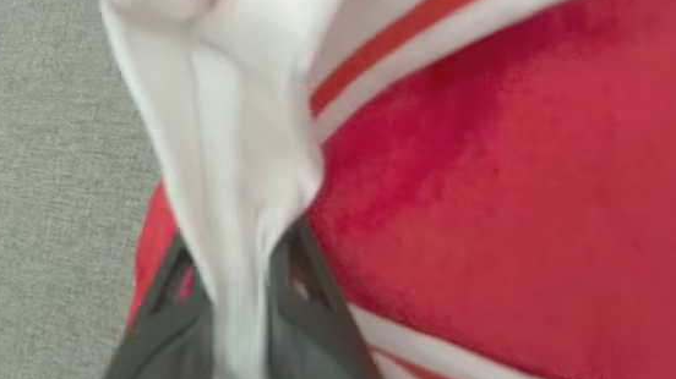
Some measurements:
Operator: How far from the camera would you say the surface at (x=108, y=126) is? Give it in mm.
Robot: Its depth is about 181 mm.
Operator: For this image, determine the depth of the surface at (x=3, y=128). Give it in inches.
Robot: About 7.9 in.
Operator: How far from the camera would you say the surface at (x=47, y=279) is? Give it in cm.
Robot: 17.6 cm from the camera.
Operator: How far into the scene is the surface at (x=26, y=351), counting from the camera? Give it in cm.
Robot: Approximately 17.4 cm.
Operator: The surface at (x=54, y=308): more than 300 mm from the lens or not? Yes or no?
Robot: No
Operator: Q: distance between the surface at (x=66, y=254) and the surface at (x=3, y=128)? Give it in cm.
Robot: Roughly 6.3 cm.
